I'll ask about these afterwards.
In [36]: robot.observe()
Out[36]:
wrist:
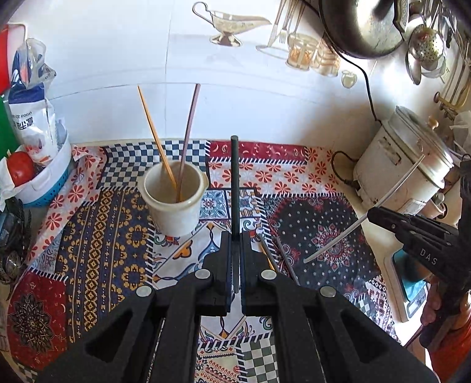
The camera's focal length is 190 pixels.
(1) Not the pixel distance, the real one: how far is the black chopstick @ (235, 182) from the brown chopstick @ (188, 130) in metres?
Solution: 0.166
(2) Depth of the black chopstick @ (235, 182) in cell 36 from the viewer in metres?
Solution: 0.138
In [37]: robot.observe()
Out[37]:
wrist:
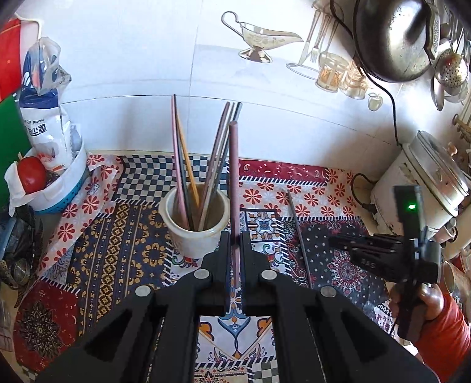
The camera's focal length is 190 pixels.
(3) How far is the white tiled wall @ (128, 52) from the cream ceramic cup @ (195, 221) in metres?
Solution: 0.305
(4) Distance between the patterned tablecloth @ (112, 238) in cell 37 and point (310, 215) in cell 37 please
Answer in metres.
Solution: 0.405
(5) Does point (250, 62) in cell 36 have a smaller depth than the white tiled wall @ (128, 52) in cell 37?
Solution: No.
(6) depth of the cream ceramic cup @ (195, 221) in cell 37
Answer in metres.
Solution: 0.282
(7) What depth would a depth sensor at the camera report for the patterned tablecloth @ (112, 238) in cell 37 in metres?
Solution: 0.279
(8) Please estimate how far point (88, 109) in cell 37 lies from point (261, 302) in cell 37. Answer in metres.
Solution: 0.426
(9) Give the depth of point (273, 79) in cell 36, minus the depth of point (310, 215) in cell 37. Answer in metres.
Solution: -0.079
